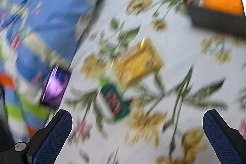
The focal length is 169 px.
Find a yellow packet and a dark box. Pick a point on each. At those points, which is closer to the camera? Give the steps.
Yellow packet: pixel (137, 62), depth ≈ 45.5 cm
Dark box: pixel (243, 25), depth ≈ 30.5 cm
Depths: 30.5 < 45.5
Closer: dark box
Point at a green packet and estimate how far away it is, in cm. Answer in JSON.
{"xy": [113, 99], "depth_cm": 46.6}
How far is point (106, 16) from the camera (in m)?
0.570
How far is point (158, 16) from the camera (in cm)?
47.8
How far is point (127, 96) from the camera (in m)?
0.451
